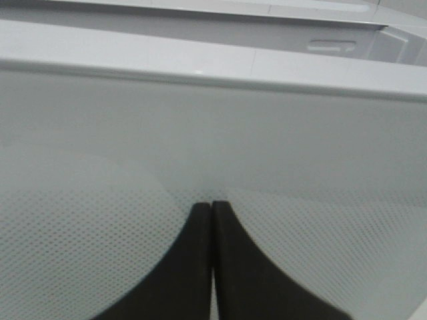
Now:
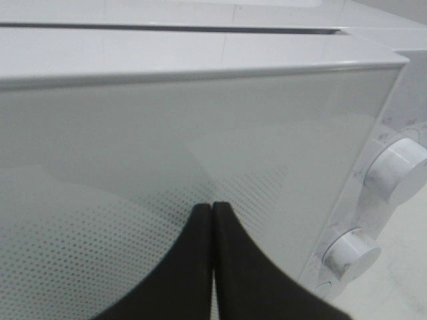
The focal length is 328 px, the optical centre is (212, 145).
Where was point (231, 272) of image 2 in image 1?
on the gripper
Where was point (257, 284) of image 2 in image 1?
on the gripper
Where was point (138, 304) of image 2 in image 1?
on the gripper
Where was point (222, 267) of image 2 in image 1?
on the gripper
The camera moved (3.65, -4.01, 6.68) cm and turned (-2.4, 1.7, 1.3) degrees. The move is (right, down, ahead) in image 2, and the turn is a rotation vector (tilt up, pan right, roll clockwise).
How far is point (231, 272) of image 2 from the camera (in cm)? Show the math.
Match in image 1: it moves with the camera, so can't triangulate
Depth by eye: about 7.5 cm
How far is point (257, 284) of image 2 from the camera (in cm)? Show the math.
Match in image 1: it moves with the camera, so can't triangulate
Depth by eye: about 7.0 cm
